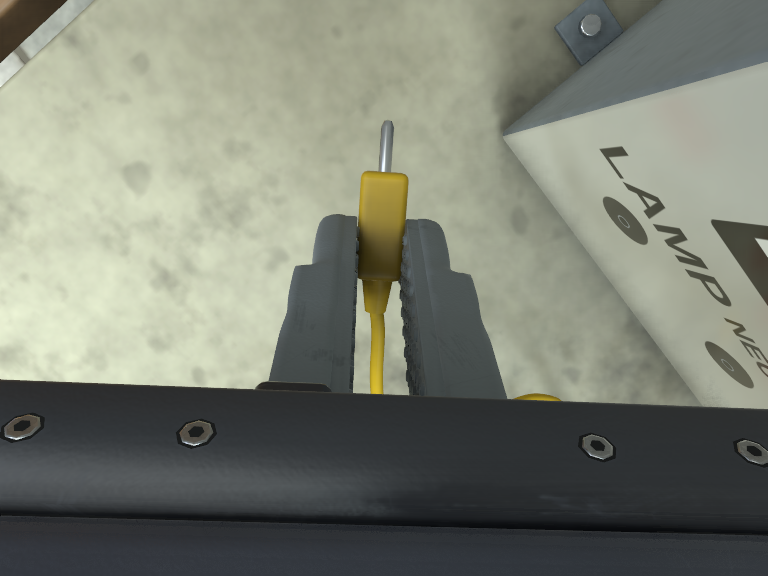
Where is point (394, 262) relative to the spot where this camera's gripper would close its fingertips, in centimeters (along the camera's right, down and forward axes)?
(0.4, 0.5, -0.7)

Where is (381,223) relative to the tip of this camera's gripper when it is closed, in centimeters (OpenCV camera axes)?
(0.1, -0.6, -0.9)

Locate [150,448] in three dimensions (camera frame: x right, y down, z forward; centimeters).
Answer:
(-2.8, 1.9, 6.7)

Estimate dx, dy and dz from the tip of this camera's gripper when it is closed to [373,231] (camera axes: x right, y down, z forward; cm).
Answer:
(-0.1, -0.4, -0.9)

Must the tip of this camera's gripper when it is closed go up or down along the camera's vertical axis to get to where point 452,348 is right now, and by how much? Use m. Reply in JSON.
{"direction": "down", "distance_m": 0.023}

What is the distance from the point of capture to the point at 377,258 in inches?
6.15

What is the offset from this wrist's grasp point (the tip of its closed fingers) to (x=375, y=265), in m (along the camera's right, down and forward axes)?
(-0.001, 0.005, -0.007)

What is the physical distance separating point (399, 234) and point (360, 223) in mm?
11

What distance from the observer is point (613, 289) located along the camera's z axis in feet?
0.934

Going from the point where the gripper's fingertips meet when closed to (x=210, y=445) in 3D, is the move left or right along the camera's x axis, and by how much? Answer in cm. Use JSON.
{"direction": "left", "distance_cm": 2.0}

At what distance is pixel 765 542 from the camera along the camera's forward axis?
0.205 ft

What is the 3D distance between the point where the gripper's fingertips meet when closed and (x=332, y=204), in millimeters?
113

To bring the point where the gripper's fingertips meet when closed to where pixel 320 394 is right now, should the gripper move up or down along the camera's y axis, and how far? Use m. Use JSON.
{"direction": "down", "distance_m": 0.026}

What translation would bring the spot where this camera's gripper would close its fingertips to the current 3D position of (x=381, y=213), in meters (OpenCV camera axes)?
(0.001, -0.009, -0.010)

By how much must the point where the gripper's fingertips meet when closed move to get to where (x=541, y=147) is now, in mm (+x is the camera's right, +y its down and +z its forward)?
(64, -44, 62)

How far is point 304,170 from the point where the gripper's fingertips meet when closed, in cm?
11.8

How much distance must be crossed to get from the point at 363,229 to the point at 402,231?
1.1 cm

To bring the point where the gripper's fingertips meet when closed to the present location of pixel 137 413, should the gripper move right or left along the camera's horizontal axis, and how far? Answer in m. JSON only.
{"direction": "left", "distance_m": 0.030}

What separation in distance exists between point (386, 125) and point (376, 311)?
0.052 metres

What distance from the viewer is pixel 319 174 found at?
0.879 feet
